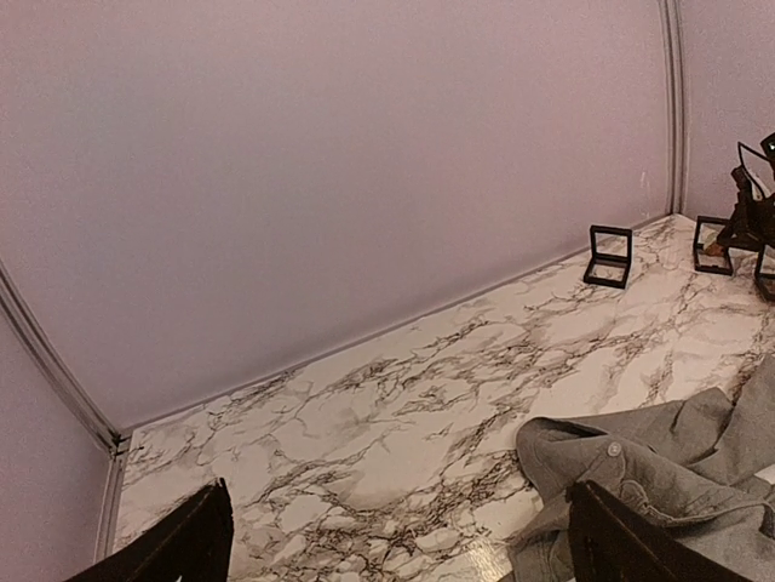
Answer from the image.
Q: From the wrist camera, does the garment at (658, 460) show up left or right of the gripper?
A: right
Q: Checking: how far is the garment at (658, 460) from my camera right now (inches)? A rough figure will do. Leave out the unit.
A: 10
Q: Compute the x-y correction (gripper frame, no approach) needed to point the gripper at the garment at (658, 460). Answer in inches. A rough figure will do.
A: right by 8, then down by 5
